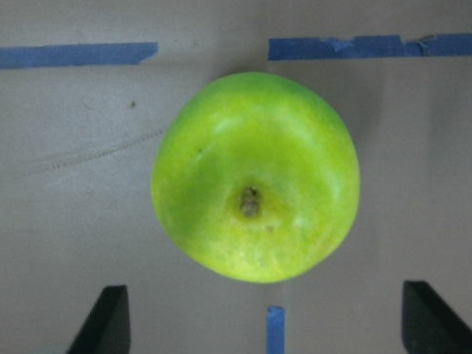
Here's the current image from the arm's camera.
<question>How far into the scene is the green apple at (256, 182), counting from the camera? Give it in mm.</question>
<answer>159</answer>
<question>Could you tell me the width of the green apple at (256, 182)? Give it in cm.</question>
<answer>7.8</answer>
